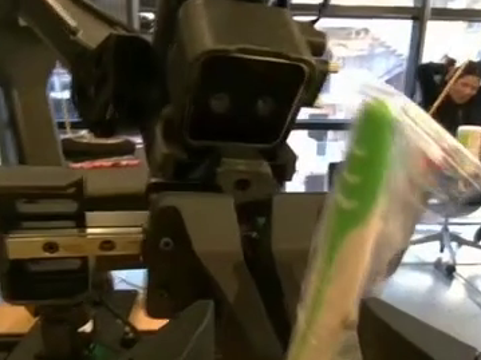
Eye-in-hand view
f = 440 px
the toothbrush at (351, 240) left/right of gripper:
right
